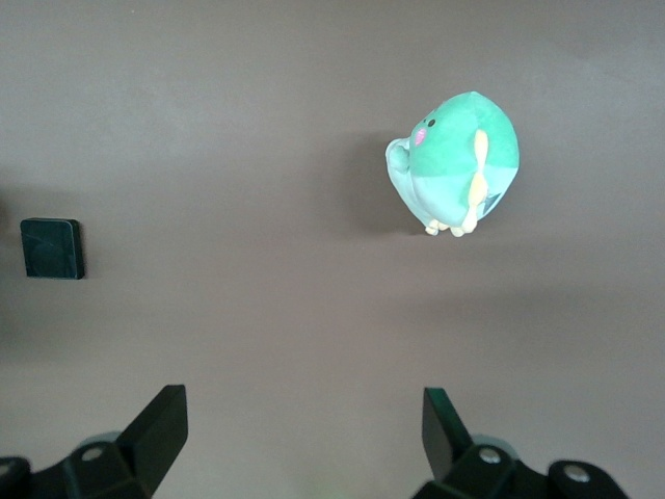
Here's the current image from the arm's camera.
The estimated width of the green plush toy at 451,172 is 11 cm.
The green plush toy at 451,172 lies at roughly 37 cm from the camera.
